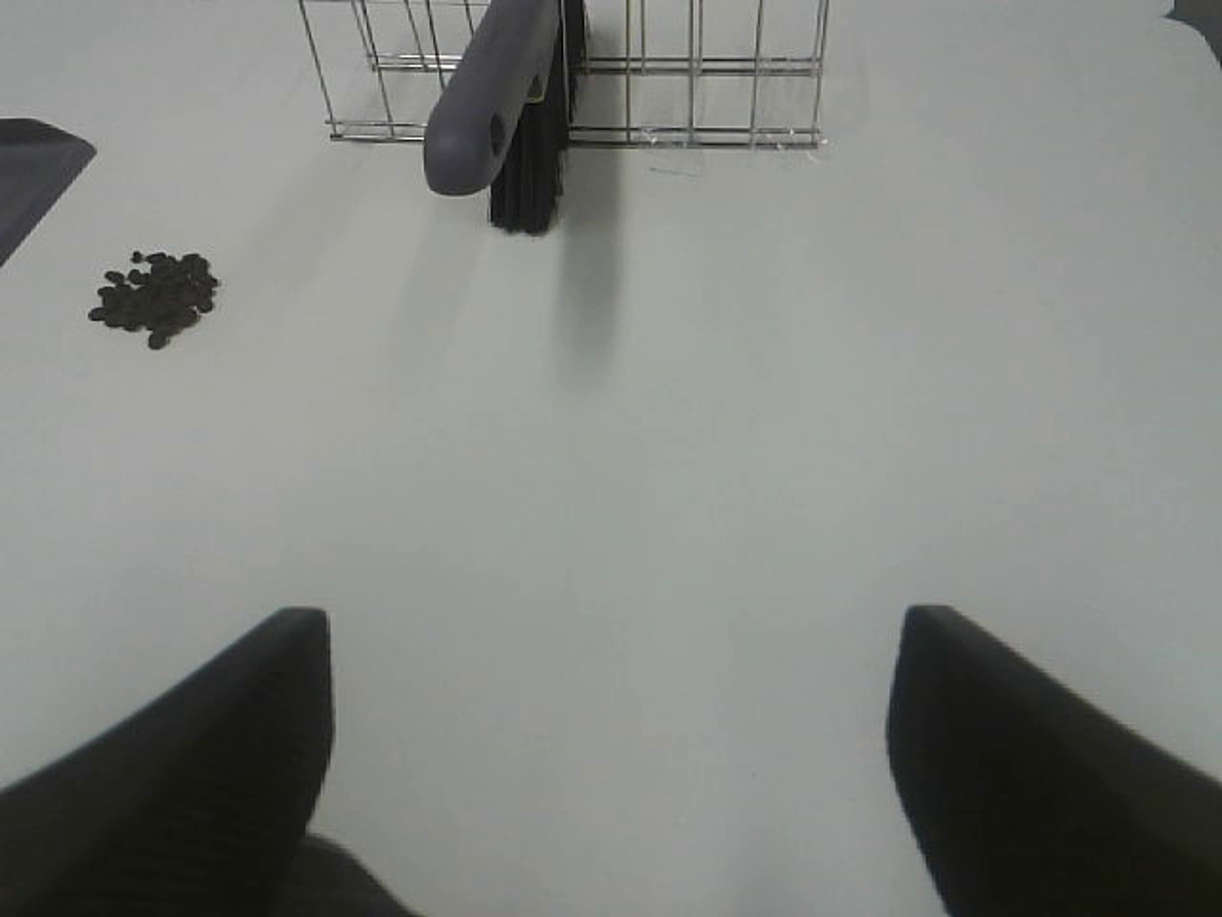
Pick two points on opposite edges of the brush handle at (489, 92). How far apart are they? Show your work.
True size ≈ 2.7 cm
Edges: (453, 73), (520, 109)
Size in the image = √((520 − 453)² + (109 − 73)²) = 76 px
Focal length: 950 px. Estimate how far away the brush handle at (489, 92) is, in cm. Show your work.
Depth = focal length × true size ÷ size in the image = 950 × 2.7 ÷ 76 = 33.8 cm
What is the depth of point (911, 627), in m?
0.114
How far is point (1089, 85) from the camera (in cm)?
59.4
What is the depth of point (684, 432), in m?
0.438
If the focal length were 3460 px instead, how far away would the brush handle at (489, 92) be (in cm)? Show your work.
Depth = focal length × true size ÷ size in the image = 3460 × 2.7 ÷ 76 = 122.9 cm
